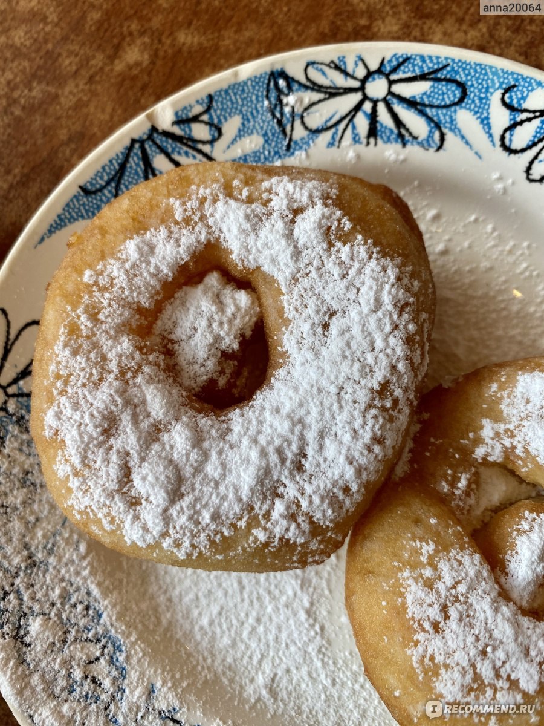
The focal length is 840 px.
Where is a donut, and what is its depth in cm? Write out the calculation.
Pixel: (231, 363)
Endpoints: (98, 537), (367, 186)
Span in the image = √((367 - 98)² + (537 - 186)²) = 442 px
Physical span ≈ 8.9 cm
Distance from the camera = focal length × physical span / span in the image = 840 × 8.9 / 442 = 16.9 cm
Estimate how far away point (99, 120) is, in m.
0.229
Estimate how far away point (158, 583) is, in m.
0.205
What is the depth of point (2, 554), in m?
0.195
